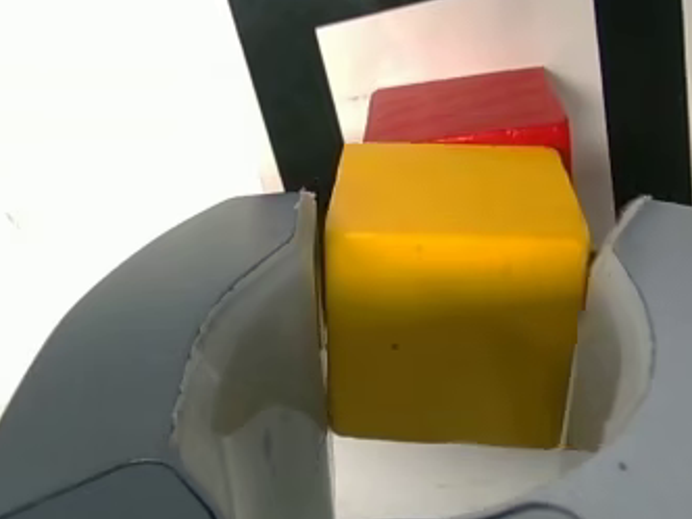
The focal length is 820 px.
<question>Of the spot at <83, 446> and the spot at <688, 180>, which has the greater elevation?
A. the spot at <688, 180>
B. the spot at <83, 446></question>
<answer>B</answer>
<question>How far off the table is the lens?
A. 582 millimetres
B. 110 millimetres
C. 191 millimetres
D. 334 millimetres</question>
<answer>C</answer>
